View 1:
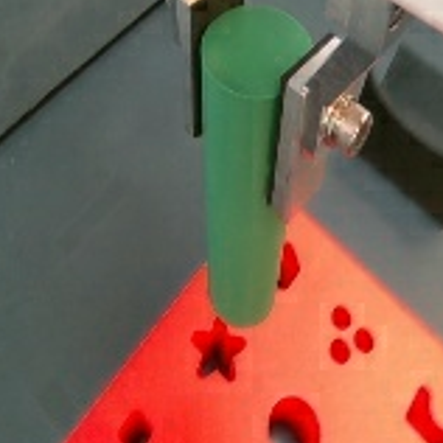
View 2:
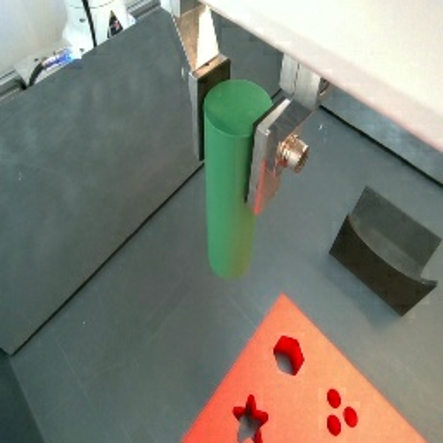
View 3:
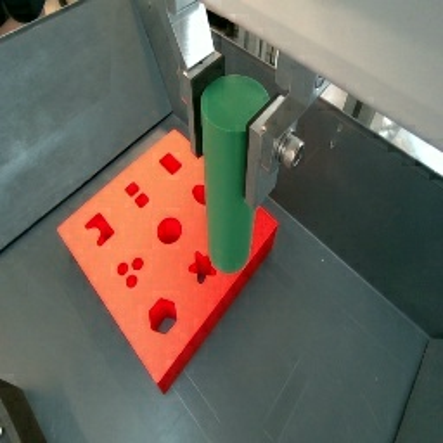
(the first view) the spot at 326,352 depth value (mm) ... 311
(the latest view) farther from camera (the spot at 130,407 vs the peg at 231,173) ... spot at 130,407
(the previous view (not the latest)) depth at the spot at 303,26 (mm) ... 72
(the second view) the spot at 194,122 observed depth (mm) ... 144
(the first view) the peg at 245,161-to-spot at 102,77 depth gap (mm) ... 336
